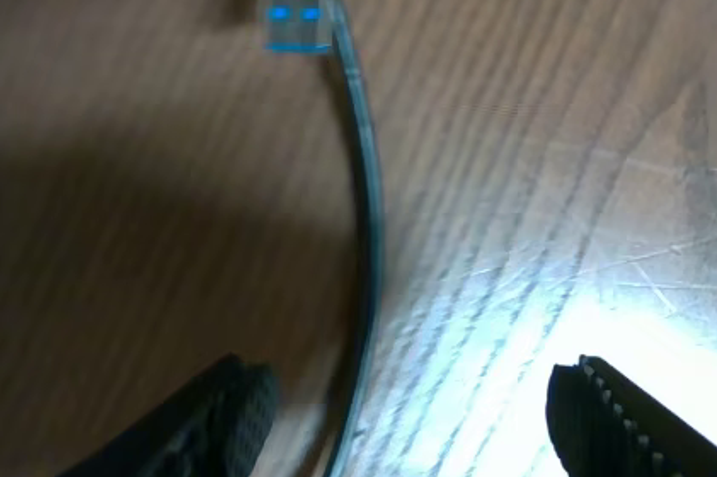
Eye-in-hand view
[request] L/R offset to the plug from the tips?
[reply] left by 23 mm
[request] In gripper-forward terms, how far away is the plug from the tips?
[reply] 50 mm
